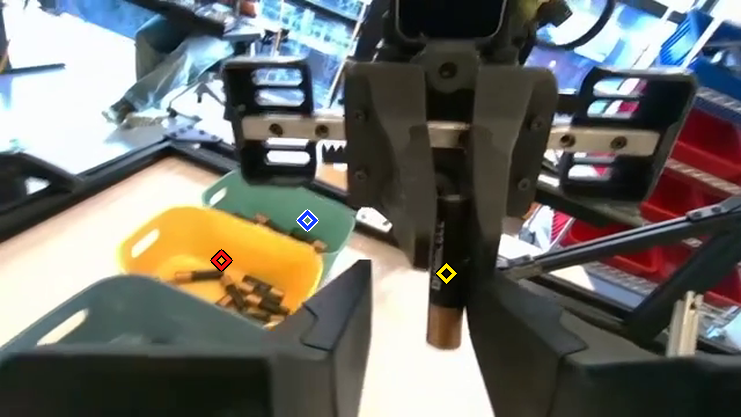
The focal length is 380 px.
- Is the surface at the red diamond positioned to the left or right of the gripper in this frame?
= left
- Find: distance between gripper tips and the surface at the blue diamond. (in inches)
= 14.3
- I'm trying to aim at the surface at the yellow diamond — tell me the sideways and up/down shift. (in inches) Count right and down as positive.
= 0.3, -0.3
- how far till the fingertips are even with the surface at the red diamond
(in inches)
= 9.6
